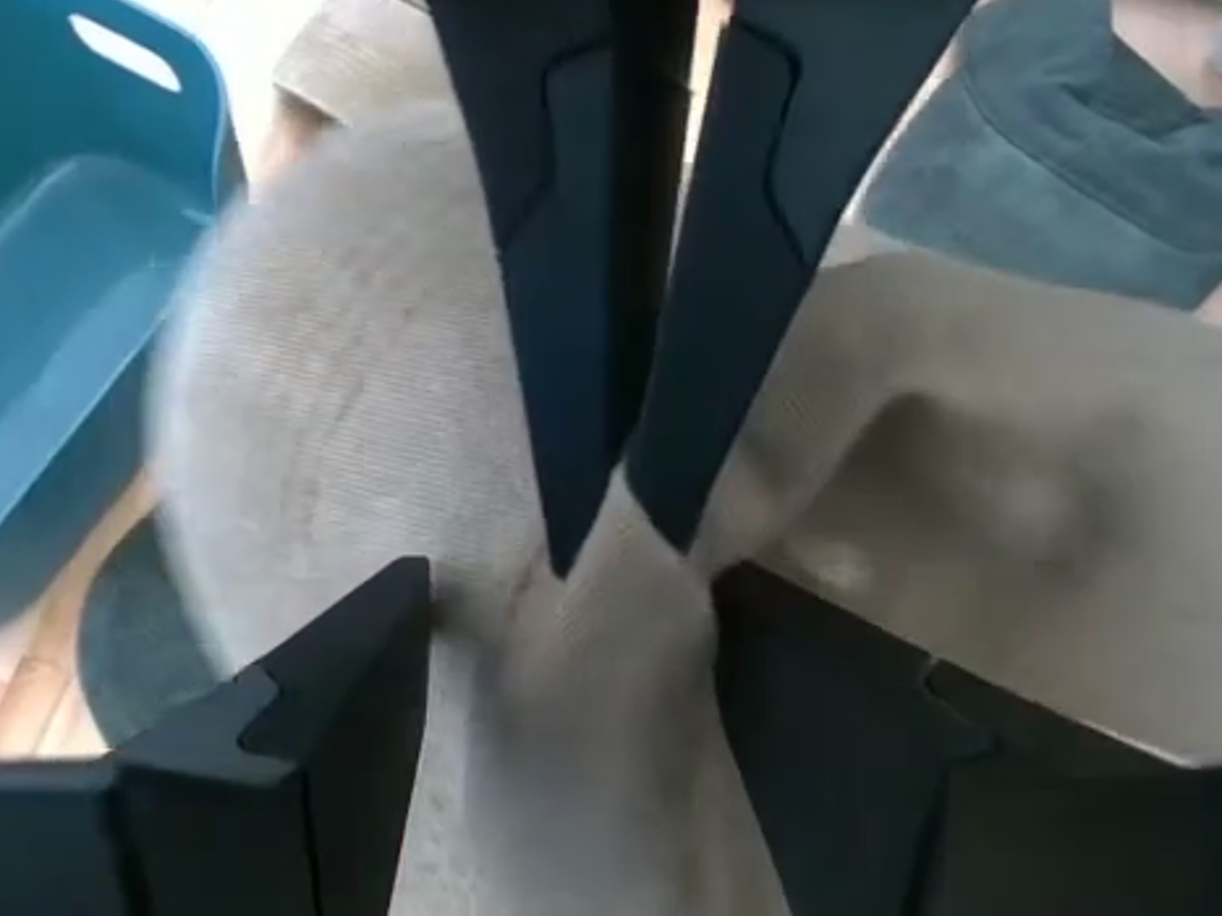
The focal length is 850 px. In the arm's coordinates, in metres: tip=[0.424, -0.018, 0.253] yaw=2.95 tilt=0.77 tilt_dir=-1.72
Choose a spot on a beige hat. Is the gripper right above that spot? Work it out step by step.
Beige hat: pixel (1027, 475)
Where the gripper would land: (574, 602)
Gap right in the picture ≈ 0.066 m
Gap up in the picture ≈ 0.019 m
Picture right, in the arm's axes = (cos(yaw), sin(yaw)) = (cos(2.95), sin(2.95)) = (-0.982, 0.190)
Picture up, in the arm's axes = (-sin(yaw), cos(yaw)) = (-0.190, -0.982)
Move = gap right × picture right + gap up × picture up = 0.066 × (-0.982, 0.190) + 0.019 × (-0.190, -0.982) = (-0.068, -0.006) m
Target = tip + move = (0.424, -0.018) + (-0.068, -0.006) = (0.356, -0.024) m
Length of the move = √((-0.068)² + (-0.006)²) = 0.068 m
Lined up (within 0.02 m)? 0.068 ≥ 0.02, so no
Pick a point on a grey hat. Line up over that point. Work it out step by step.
Grey hat: pixel (1068, 179)
Where the gripper would land: (574, 602)
Gap right in the picture ≈ 0.235 m
Gap up in the picture ≈ 0.234 m
Picture right, in the arm's axes = (cos(yaw), sin(yaw)) = (cos(2.95), sin(2.95)) = (-0.982, 0.190)
Picture up, in the arm's axes = (-sin(yaw), cos(yaw)) = (-0.190, -0.982)
Move = gap right × picture right + gap up × picture up = 0.235 × (-0.982, 0.190) + 0.234 × (-0.190, -0.982) = (-0.275, -0.185) m
Target = tip + move = (0.424, -0.018) + (-0.275, -0.185) = (0.149, -0.203) m
Length of the move = √((-0.275)² + (-0.185)²) = 0.331 m
Lined up already (within 0.02 m)? 0.331 ≥ 0.02, so no
